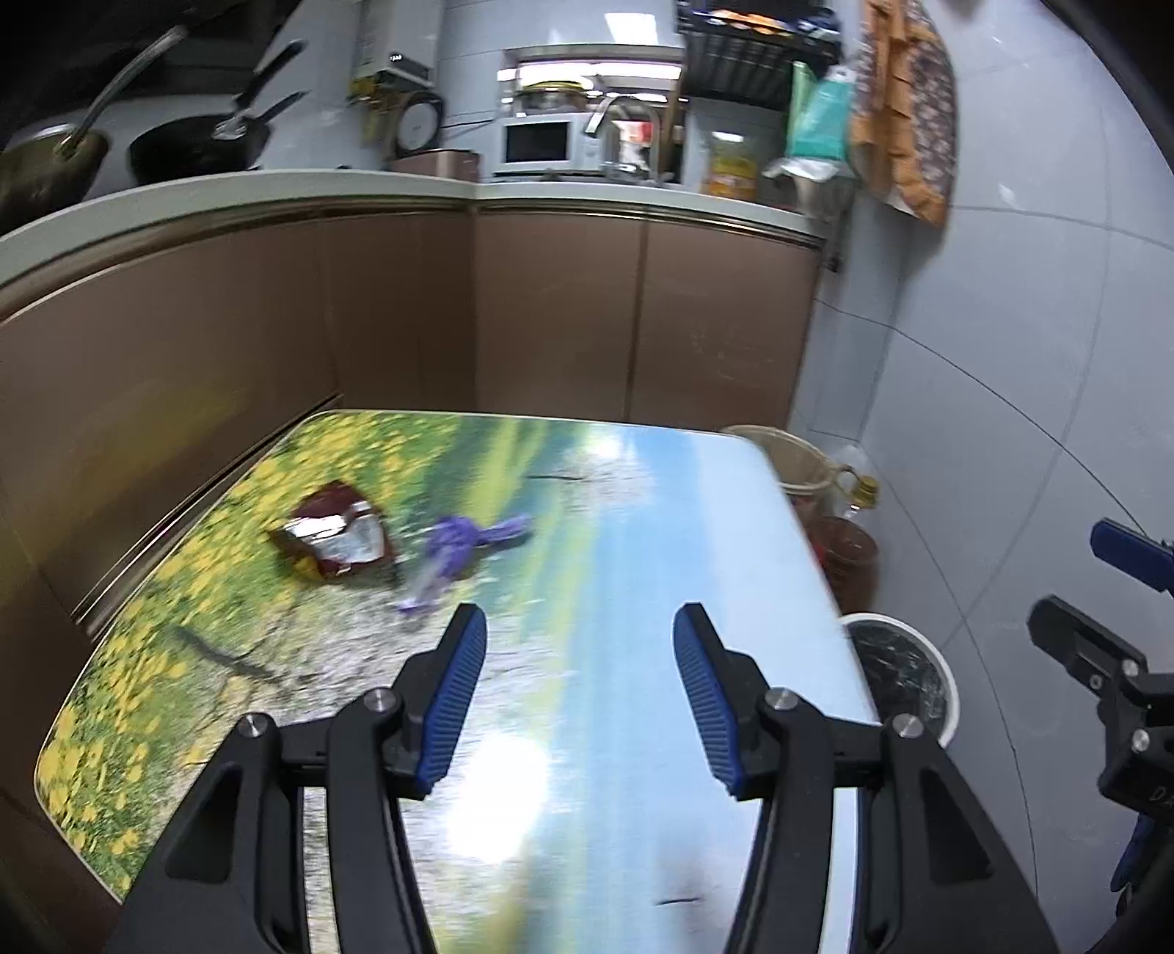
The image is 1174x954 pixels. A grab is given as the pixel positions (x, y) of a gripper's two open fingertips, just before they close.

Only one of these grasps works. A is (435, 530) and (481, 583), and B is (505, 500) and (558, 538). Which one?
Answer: A

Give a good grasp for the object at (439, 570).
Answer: [[416, 539], [484, 586]]

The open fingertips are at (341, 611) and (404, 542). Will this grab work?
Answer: No

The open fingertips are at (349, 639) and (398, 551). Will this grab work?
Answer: No

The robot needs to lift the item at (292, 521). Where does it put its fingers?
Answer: [[338, 583], [383, 511]]

